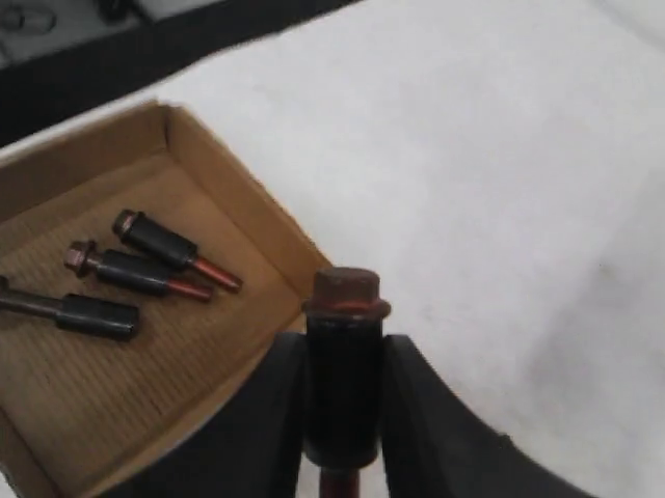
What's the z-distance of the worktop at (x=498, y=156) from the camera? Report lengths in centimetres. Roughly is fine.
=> Around 40 cm
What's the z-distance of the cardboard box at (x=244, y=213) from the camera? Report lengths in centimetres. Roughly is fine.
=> Around 30 cm
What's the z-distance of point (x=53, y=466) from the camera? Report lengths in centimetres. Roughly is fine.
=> Around 22 cm
